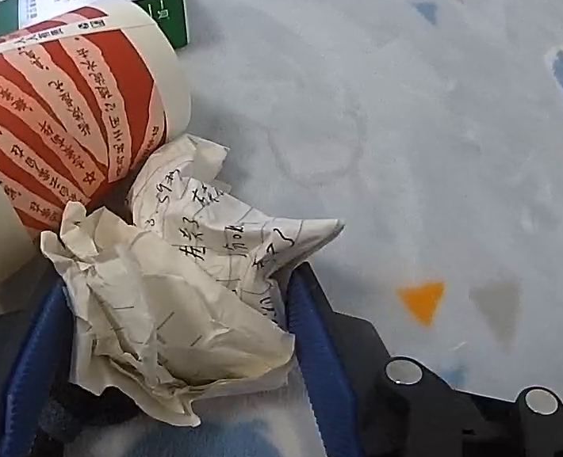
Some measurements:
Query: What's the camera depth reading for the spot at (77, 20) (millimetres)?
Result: 119
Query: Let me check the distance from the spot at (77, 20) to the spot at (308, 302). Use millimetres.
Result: 98
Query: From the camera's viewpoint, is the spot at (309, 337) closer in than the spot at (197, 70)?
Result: Yes
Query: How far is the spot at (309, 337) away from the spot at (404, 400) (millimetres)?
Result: 30
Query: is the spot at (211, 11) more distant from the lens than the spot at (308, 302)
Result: Yes
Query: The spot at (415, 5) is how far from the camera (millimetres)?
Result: 216
